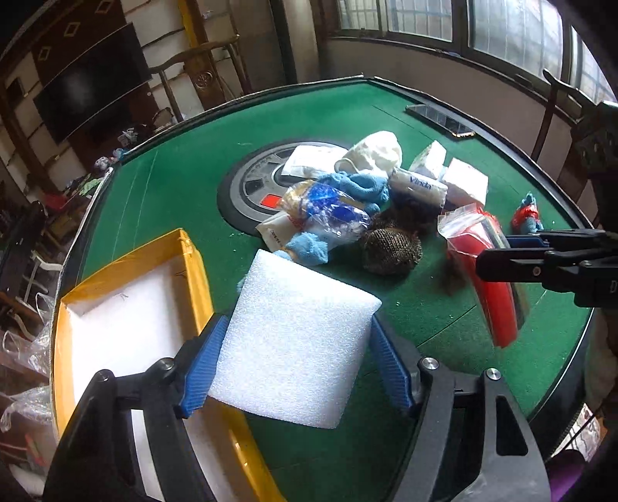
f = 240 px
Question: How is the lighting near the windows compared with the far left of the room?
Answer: Brighter near the windows.

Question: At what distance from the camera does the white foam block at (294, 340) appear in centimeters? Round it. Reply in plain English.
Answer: From the lens, the white foam block at (294, 340) is about 10 centimetres away.

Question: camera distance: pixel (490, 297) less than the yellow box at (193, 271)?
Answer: Yes.

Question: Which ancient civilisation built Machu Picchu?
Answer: The Inca.

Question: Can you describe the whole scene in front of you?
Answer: I'm looking at a green-topped table with a pile of assorted small items near its middle, and a gripper is holding a white, foam-like square in front of me. An open box with a white bottom sits on the left, and another gripper on the right is near a red item in clear packaging. Chairs, windows and a wall-mounted screen are in the background.

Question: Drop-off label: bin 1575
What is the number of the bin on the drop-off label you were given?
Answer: The drop-off label gives bin 1575.

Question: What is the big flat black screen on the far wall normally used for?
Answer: It is normally used for watching programmes and videos.

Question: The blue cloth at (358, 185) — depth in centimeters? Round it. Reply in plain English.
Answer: Judging by eye, the blue cloth at (358, 185) is 23 centimetres from the camera.

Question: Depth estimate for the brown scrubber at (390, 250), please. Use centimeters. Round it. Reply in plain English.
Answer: The z-distance from the camera to the brown scrubber at (390, 250) is 18 centimetres.

